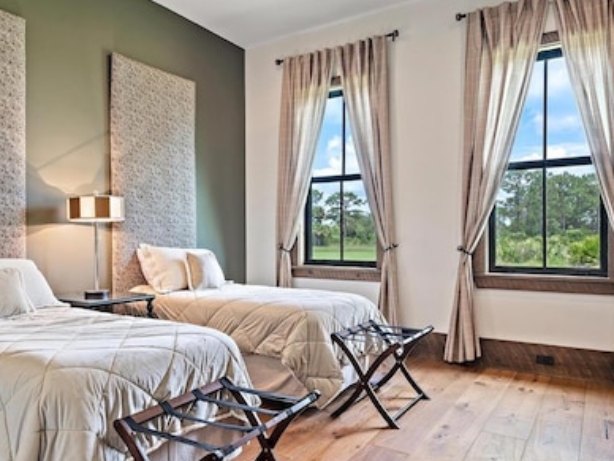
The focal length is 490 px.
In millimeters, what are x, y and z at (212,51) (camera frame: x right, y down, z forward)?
(-995, -1860, 5172)

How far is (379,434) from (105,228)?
8.68ft

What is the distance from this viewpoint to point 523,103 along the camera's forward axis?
13.5 feet

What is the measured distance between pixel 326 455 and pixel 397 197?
8.95 ft

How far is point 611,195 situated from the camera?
3.77 m

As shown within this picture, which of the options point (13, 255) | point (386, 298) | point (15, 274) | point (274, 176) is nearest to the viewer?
point (15, 274)

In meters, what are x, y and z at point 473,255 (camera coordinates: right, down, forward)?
(1.40, 0.22, 4.32)

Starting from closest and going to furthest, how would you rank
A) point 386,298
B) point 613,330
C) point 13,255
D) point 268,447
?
point 268,447 < point 13,255 < point 613,330 < point 386,298

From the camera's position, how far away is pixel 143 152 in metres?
4.28

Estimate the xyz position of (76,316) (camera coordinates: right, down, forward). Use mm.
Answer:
(-1274, 473, 2619)

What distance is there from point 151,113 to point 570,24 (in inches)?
135

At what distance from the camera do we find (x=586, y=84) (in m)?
3.88

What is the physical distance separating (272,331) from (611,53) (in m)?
3.14

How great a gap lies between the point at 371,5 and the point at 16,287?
3849mm

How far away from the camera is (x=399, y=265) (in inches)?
182

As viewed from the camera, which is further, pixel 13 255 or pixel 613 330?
pixel 613 330

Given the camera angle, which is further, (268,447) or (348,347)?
(348,347)

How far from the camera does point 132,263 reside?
4.09m

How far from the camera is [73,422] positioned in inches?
61.0

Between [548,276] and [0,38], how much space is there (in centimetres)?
435

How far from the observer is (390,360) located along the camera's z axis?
4182 millimetres

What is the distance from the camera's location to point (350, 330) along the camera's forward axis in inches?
131

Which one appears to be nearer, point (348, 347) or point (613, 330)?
point (348, 347)
